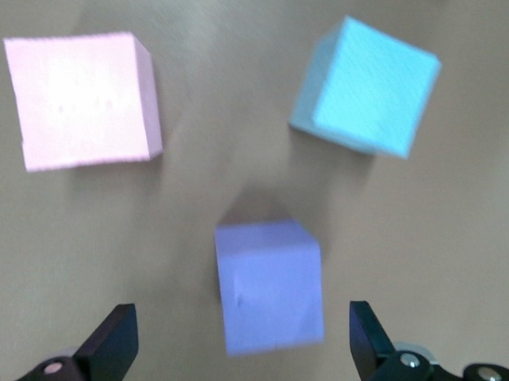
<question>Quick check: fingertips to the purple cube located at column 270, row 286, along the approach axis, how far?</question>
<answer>4.3 centimeters</answer>
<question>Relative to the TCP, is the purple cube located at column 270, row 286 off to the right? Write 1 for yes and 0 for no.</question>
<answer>1</answer>
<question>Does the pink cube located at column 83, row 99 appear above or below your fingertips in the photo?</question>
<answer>Above</answer>
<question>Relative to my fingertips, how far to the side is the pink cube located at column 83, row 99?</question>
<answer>Left: 8.1 centimeters</answer>
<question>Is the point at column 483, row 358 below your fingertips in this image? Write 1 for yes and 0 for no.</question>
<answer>1</answer>
